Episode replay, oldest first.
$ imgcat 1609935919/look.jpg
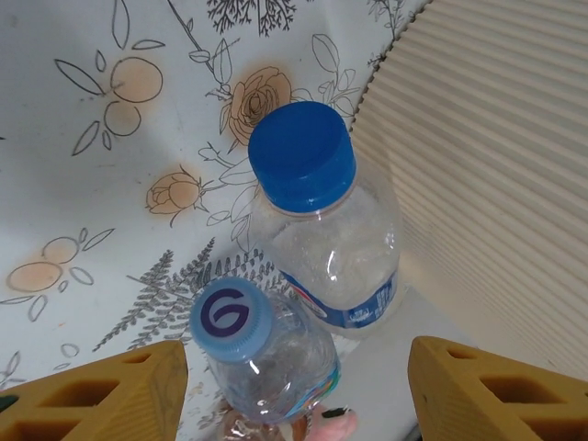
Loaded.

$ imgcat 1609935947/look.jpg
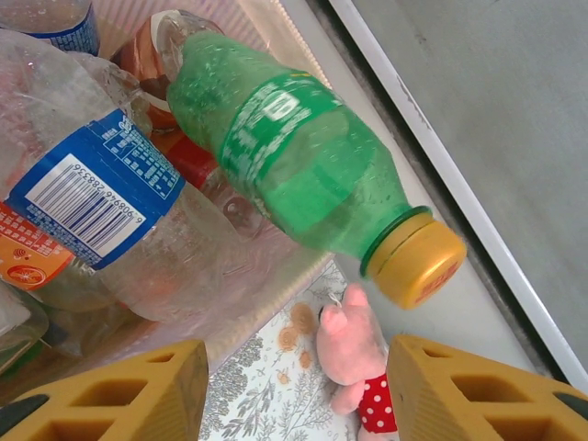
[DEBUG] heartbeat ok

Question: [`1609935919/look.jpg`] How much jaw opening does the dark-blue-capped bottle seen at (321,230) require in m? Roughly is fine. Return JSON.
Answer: {"result_m": 0.06}

